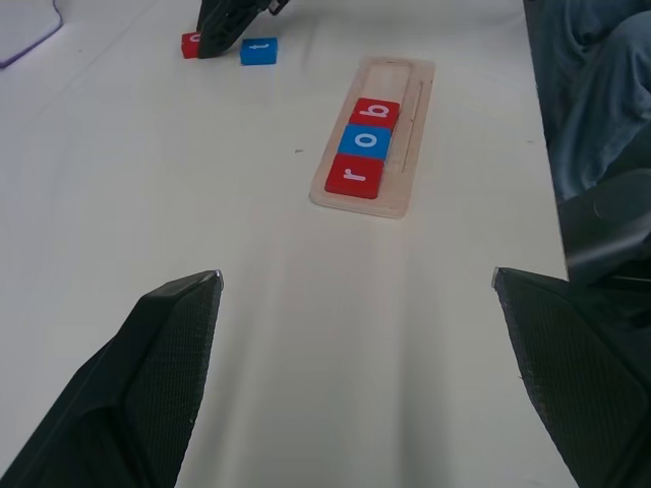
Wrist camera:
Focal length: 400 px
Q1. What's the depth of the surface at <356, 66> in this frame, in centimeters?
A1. Around 32.4 centimeters

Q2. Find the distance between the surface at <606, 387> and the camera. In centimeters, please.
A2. Around 6.3 centimeters

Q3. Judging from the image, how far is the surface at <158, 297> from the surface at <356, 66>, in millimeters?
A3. Around 299 millimeters

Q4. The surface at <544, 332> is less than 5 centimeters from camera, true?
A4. Nope

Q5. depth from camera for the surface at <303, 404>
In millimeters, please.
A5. Around 171 millimeters

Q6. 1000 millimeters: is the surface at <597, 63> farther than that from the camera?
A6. Nope

